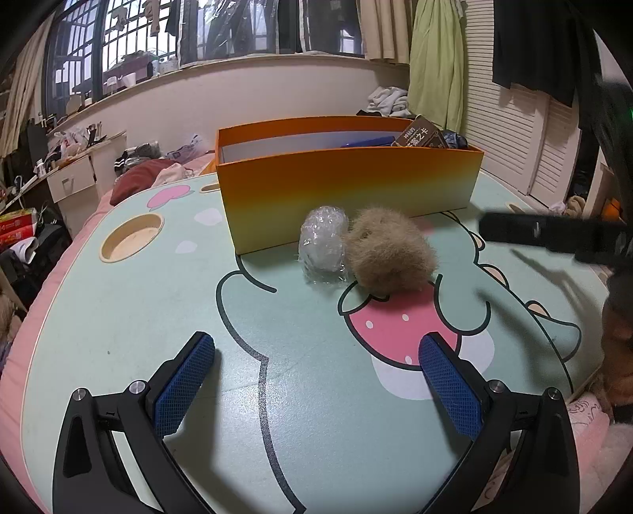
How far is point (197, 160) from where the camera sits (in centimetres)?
114.3

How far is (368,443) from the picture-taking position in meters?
0.09

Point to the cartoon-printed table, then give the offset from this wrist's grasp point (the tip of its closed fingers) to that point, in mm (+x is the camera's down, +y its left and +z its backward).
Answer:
(118, 316), offset (4, 152, -9)

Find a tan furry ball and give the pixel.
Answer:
[389,255]

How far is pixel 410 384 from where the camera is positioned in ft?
0.37

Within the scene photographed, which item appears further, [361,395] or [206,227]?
[206,227]

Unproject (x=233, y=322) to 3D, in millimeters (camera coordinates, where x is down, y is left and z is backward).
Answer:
(35, 51, -144)

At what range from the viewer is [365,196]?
0.624 feet

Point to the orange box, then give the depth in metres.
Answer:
[348,190], 0.180 metres

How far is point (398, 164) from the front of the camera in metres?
0.18

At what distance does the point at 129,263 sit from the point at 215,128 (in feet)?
4.41

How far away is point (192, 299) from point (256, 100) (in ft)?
4.61

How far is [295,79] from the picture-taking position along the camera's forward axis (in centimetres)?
109.6

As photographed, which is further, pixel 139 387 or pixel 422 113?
pixel 422 113

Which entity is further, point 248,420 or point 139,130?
point 139,130

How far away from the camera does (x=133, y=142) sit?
1.04 m

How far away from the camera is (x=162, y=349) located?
0.12 m

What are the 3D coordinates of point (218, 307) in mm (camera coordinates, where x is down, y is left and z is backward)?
(27, 65, -152)

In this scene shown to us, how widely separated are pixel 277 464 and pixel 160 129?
1613 millimetres

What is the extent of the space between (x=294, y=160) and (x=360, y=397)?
0.15m
